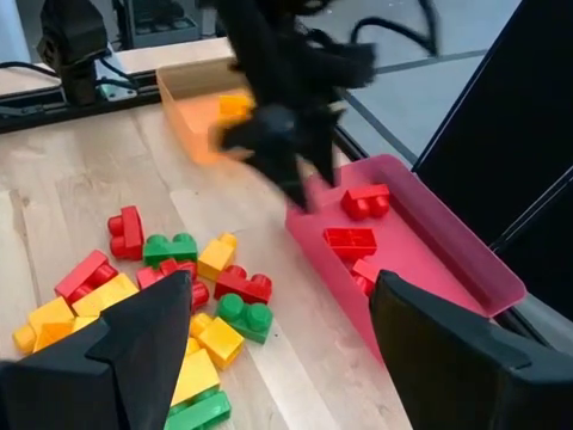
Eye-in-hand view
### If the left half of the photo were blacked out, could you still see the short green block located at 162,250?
no

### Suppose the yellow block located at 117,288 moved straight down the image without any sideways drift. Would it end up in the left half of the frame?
yes

